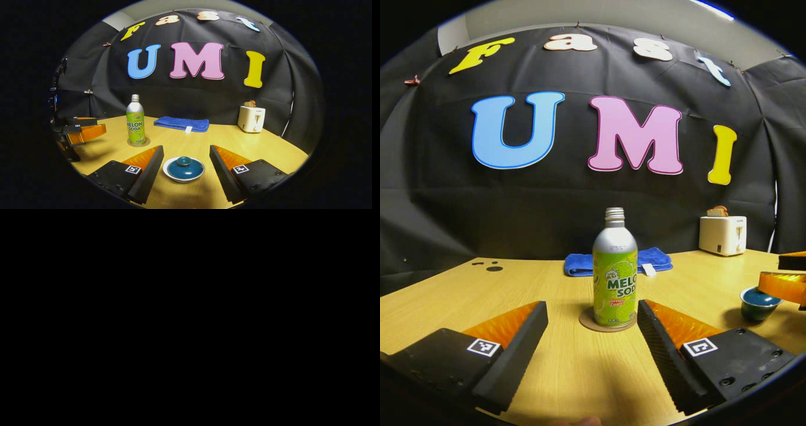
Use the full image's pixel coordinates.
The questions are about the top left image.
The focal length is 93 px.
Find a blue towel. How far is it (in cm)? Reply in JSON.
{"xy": [181, 123], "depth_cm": 61.9}
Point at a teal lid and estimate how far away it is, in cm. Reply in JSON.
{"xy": [184, 168], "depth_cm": 12.9}
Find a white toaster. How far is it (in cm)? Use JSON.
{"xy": [251, 119], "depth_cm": 44.7}
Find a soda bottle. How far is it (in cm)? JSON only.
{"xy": [135, 121], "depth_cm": 27.5}
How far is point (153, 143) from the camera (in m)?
0.328
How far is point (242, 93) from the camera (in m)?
0.591
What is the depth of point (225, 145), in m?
0.346
